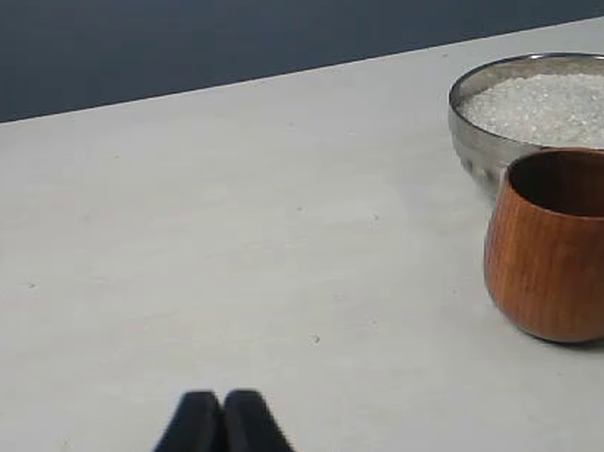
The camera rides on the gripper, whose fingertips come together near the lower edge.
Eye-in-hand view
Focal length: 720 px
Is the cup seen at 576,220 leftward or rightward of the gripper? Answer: For the cup seen at 576,220, it's right.
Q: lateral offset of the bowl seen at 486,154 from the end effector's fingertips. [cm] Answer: 15 cm right.
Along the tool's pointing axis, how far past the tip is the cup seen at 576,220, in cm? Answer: 19 cm more.
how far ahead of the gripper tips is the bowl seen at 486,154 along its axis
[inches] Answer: Still 12 in.
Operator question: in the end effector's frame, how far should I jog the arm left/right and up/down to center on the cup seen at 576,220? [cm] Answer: Shift 15 cm right and 2 cm down.
